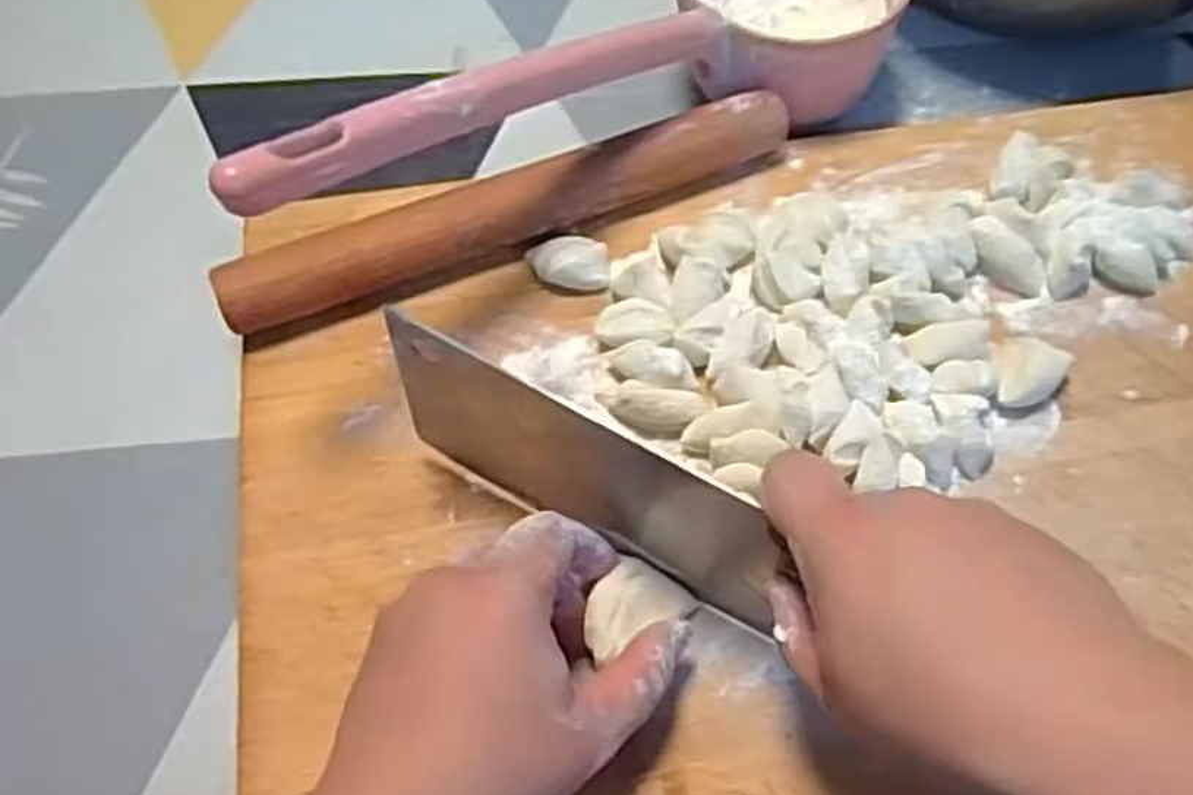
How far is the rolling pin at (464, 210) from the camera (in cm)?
44.7
